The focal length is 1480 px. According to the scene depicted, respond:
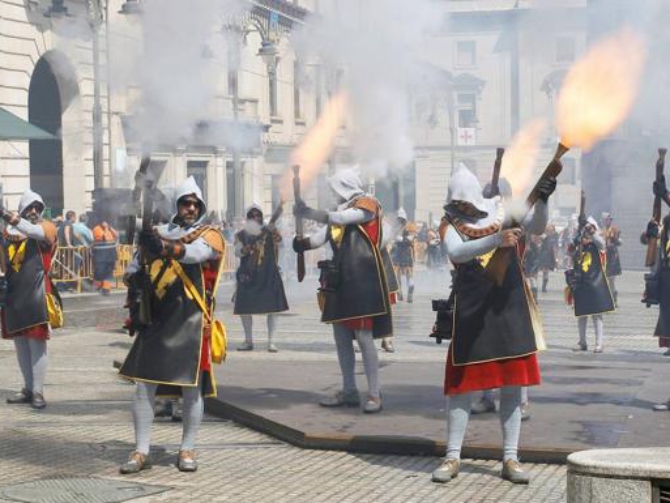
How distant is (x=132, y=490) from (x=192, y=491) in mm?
363

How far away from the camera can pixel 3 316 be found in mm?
12519

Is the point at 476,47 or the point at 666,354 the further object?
the point at 476,47

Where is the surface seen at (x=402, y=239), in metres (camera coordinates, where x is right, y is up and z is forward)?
(1.29, 0.22, 28.09)

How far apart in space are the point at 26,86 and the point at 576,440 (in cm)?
2379

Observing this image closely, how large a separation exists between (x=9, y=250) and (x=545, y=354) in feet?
21.8

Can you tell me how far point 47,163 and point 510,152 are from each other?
24.7 m

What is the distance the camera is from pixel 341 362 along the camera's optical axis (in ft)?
38.7

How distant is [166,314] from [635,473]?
4.11 m

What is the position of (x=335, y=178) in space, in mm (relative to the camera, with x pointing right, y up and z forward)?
(0, 582, 11767)

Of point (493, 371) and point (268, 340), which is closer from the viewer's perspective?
point (493, 371)

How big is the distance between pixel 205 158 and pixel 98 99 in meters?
3.82

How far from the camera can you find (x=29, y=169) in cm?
3329

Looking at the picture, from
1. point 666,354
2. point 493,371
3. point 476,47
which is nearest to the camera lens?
point 493,371

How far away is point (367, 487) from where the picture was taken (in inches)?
352

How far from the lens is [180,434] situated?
11.0 meters

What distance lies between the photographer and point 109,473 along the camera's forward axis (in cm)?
937

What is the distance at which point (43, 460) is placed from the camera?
9.79m

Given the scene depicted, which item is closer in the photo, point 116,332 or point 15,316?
point 15,316

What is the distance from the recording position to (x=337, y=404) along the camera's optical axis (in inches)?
463

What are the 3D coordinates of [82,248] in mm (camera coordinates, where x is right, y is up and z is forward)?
(-5043, 52, 29655)

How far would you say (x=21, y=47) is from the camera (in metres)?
31.3

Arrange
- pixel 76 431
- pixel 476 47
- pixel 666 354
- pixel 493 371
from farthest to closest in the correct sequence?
pixel 476 47, pixel 666 354, pixel 76 431, pixel 493 371
